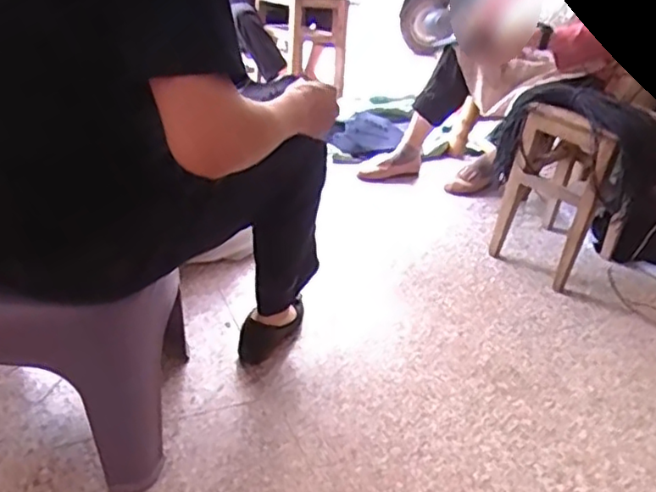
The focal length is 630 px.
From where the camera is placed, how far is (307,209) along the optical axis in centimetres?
104.8

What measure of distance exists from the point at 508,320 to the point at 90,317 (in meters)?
0.954

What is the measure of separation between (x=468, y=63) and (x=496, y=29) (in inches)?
4.55

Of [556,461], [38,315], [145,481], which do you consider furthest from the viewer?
[556,461]

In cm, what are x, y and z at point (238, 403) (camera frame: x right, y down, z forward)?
(-15.7, 27.7, 111.6)

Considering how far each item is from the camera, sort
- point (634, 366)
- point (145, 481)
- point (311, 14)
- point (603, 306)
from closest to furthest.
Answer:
point (145, 481) → point (634, 366) → point (603, 306) → point (311, 14)

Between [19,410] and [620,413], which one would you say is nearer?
[19,410]

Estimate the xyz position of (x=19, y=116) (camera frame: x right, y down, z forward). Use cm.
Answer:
(-40.3, -16.9, 82.9)

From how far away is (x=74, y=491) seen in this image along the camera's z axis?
3.003ft

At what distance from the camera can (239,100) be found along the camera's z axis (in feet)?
2.275

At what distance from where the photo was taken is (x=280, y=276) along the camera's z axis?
1.115 meters

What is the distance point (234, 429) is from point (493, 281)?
2.582 ft

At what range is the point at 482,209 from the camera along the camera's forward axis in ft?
6.292

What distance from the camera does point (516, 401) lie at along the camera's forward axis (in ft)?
4.006

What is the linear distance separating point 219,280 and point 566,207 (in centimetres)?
102.7

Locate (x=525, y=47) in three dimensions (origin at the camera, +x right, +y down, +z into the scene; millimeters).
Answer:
(573, -575, 1835)

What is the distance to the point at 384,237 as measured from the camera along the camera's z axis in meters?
1.769

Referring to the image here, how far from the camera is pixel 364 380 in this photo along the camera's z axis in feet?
3.958

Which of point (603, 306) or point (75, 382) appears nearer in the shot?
point (75, 382)

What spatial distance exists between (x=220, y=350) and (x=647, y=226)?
4.025ft

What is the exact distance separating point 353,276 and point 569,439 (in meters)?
0.625

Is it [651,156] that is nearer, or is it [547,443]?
[547,443]

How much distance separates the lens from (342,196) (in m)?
1.897
